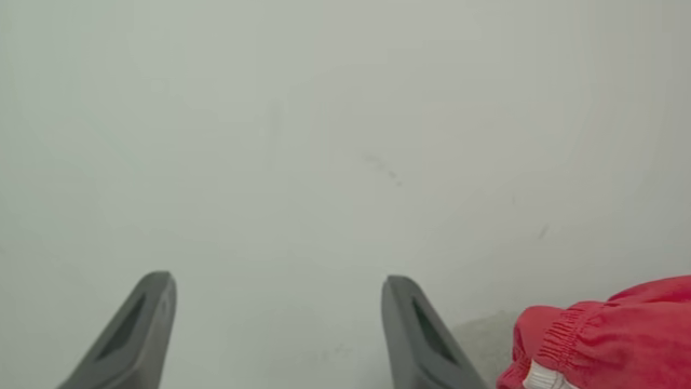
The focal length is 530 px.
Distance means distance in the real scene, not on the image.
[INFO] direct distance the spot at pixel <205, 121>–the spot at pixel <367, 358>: 32.2 centimetres
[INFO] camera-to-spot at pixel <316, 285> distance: 57.1 centimetres
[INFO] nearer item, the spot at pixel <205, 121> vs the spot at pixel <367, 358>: the spot at pixel <205, 121>
